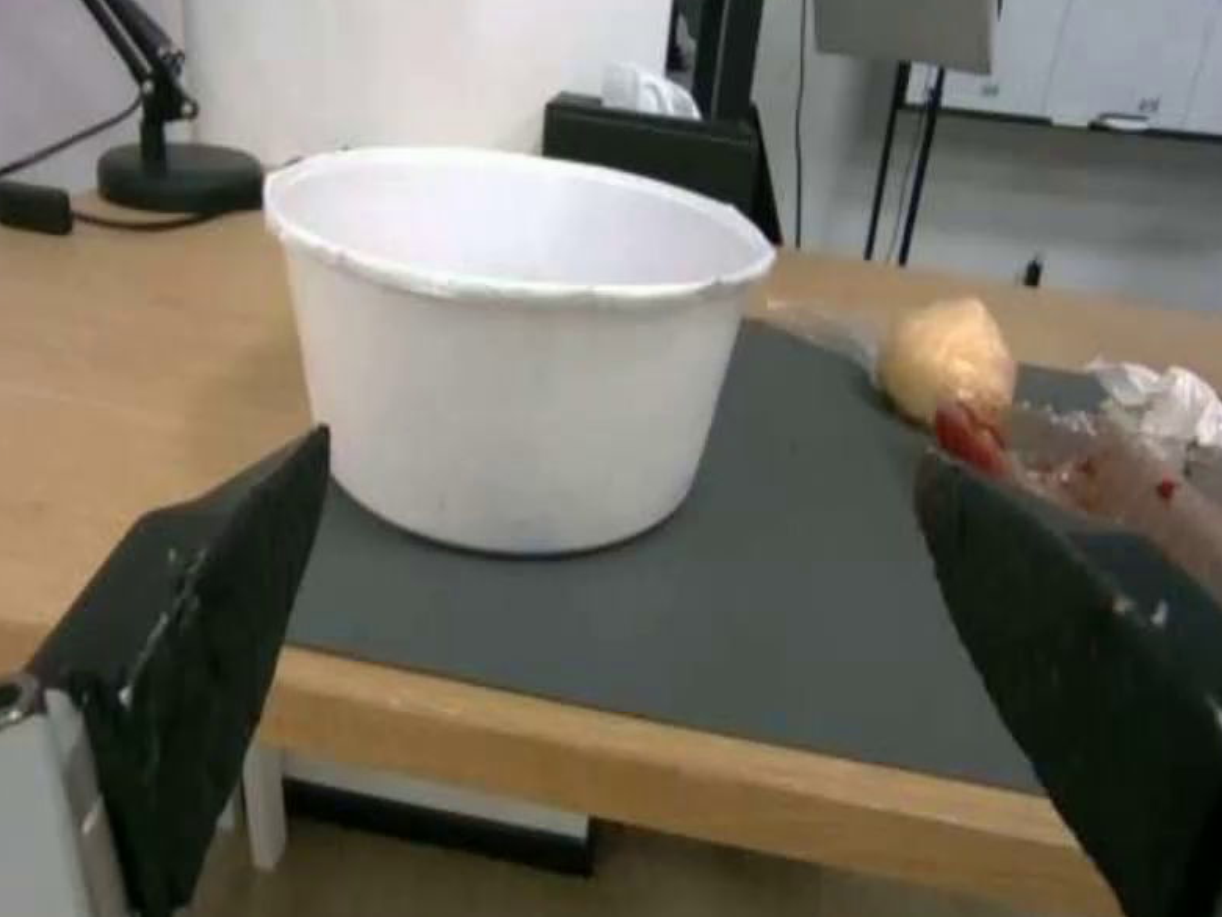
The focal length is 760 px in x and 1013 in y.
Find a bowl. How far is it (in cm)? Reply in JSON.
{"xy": [514, 340], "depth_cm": 26.5}
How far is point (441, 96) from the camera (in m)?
0.829
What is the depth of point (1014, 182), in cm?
281.2
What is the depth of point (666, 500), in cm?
33.6
